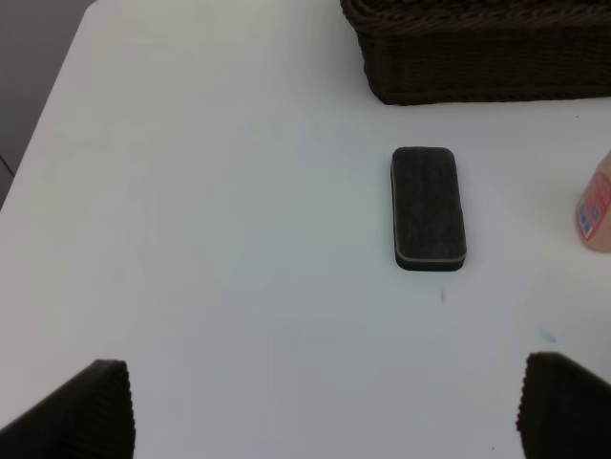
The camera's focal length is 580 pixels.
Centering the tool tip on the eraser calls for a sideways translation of 8.9 cm right.
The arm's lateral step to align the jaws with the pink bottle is 19.8 cm right.
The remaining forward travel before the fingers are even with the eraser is 30.8 cm.
